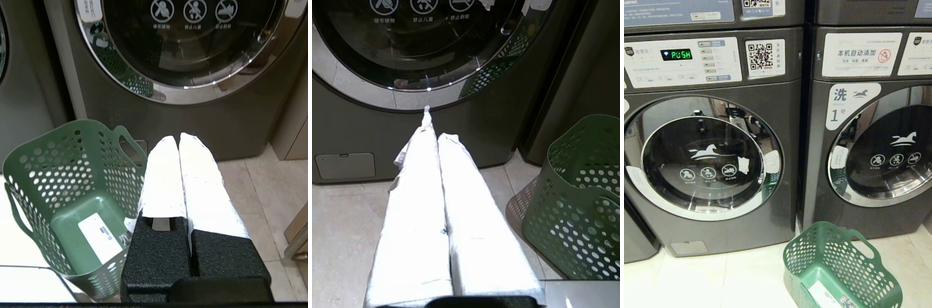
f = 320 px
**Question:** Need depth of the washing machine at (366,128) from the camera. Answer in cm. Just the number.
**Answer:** 78.0

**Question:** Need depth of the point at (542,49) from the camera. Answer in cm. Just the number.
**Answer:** 76.4

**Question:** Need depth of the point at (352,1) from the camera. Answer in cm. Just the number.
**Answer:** 55.8

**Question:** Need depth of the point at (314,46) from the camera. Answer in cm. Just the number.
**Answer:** 58.3

